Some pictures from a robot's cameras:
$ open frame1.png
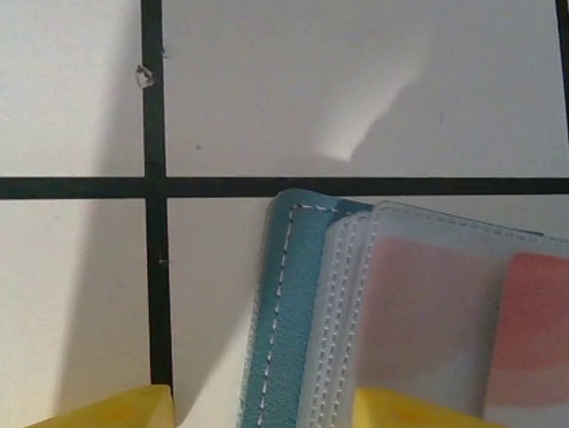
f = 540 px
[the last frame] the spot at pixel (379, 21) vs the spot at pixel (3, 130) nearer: The spot at pixel (3, 130).
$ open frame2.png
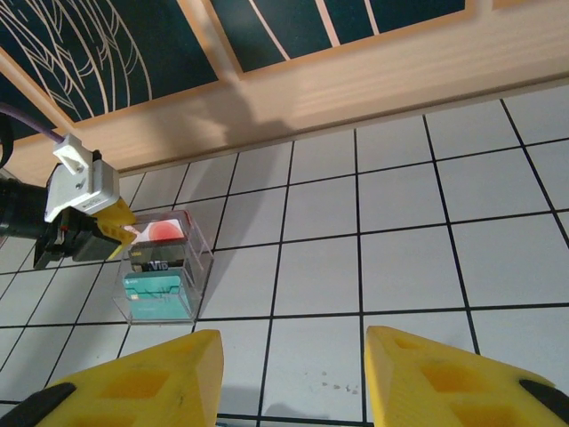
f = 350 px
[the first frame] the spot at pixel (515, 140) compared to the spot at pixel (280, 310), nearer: The spot at pixel (280, 310).
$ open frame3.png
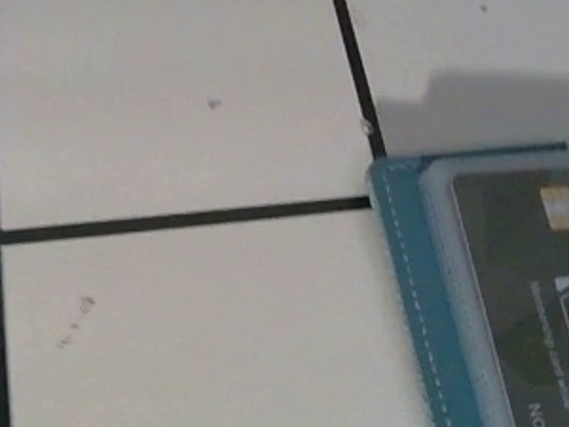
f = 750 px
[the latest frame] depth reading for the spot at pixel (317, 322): 18 cm.
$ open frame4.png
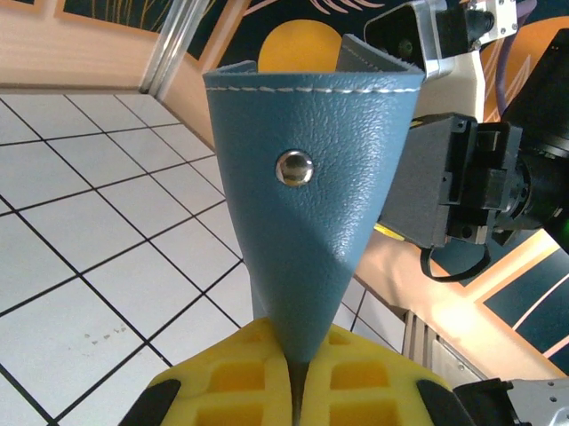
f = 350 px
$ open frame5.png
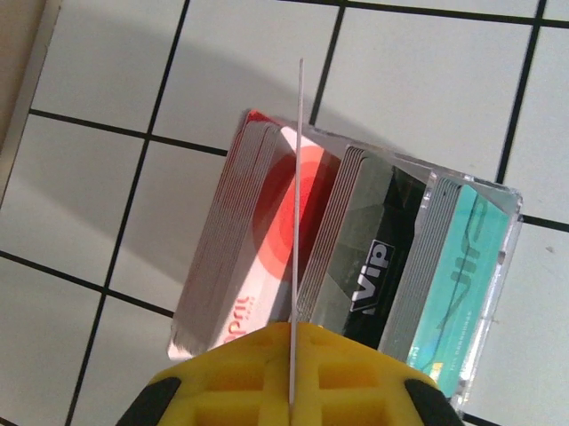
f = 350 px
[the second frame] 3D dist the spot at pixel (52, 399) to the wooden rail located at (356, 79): 54 cm.
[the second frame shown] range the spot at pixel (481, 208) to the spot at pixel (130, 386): 40 cm.
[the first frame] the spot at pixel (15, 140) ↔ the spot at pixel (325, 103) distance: 6 cm.
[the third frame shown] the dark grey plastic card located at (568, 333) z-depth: 18 cm.
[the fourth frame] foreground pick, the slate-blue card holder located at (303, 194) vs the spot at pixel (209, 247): The slate-blue card holder located at (303, 194).
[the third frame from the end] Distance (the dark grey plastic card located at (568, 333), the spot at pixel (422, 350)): 3 cm.
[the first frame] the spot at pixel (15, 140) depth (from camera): 9 cm.
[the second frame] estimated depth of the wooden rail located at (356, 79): 52 cm.
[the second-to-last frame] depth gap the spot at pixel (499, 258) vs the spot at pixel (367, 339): 55 cm.
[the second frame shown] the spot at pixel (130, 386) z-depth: 7 cm.
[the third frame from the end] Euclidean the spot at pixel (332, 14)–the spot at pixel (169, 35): 5 cm.
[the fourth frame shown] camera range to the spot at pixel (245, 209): 7 cm.
